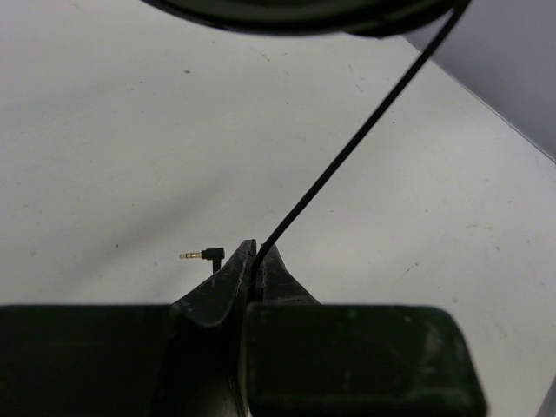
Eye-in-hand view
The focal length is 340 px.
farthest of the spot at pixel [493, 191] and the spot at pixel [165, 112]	The spot at pixel [493, 191].
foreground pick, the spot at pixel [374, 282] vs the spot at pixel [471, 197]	The spot at pixel [374, 282].
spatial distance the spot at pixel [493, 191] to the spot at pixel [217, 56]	38.6 cm.
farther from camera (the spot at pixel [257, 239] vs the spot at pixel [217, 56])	The spot at pixel [217, 56].
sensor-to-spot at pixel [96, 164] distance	30.5 cm.
